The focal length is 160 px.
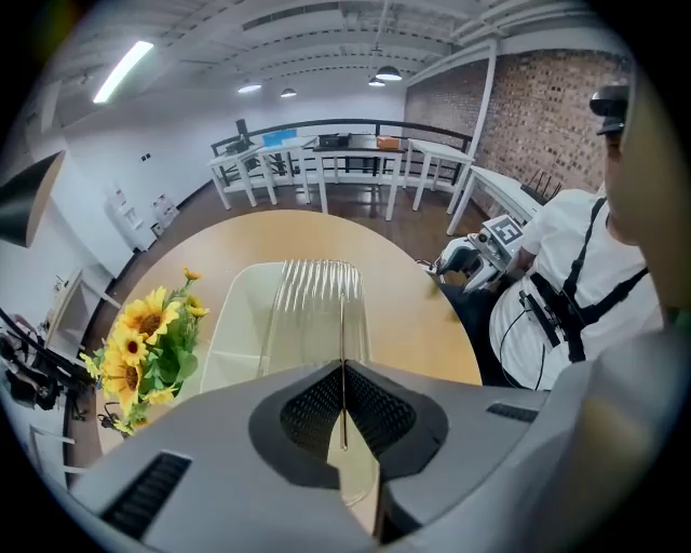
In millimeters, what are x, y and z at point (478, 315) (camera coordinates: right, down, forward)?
(448, 151, 461)

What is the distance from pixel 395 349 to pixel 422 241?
1.711m

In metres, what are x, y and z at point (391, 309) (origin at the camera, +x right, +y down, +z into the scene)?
(0.082, 0.071, 0.298)

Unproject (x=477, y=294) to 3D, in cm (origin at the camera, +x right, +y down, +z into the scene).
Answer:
(47.4, 8.2, 50.1)

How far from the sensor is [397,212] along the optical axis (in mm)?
2073

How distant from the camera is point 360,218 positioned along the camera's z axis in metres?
1.959

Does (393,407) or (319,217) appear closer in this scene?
(393,407)

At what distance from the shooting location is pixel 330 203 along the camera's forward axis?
2208 millimetres

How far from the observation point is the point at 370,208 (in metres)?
2.105

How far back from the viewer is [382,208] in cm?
211.3

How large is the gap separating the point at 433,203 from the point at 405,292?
2.543m

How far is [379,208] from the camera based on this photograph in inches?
83.21

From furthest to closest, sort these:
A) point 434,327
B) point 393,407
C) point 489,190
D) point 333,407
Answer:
point 489,190 > point 434,327 > point 333,407 > point 393,407

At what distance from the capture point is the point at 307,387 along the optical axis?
6.6 cm

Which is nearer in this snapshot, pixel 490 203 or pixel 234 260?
pixel 234 260

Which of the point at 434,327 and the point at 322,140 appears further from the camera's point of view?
the point at 322,140

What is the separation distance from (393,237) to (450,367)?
5.446 feet

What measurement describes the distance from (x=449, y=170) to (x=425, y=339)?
3.595 metres

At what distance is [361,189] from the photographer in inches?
97.67

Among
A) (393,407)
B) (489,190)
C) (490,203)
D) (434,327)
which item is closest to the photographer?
(393,407)

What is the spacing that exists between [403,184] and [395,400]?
3174mm

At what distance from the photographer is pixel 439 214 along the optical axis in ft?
6.789

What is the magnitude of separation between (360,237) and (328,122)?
282.2 centimetres
